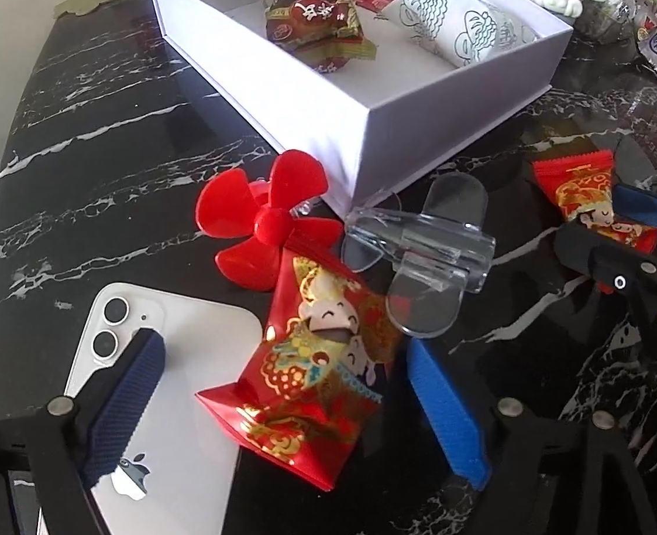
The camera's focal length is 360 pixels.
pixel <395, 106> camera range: 10.9 centimetres
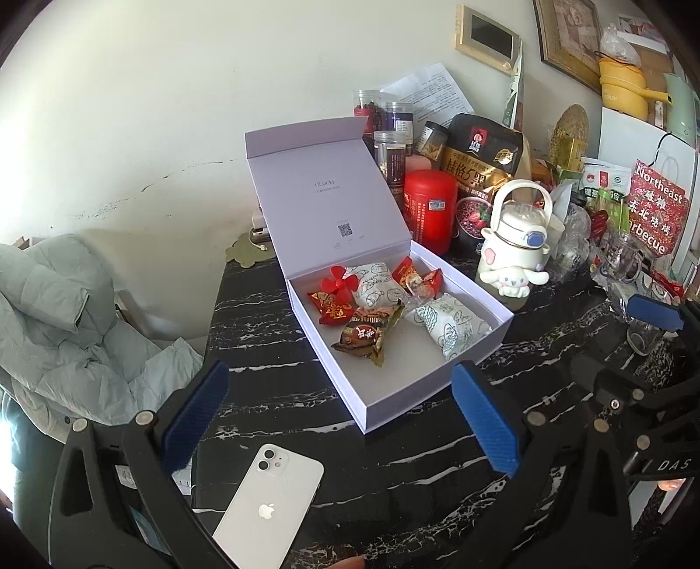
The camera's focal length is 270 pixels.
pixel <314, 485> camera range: 19.9 centimetres
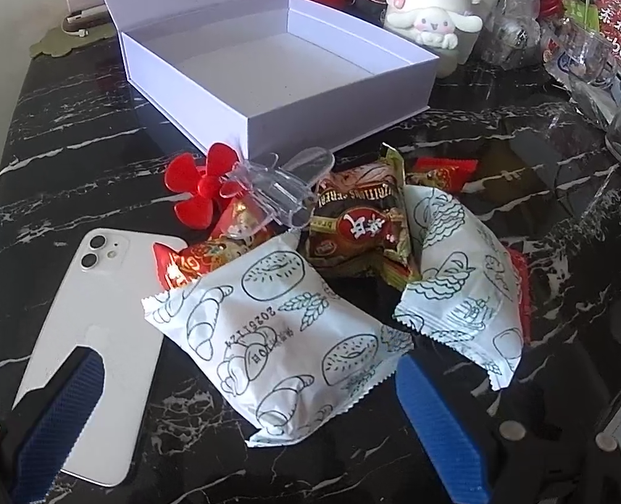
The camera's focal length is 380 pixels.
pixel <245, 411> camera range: 14.1 centimetres
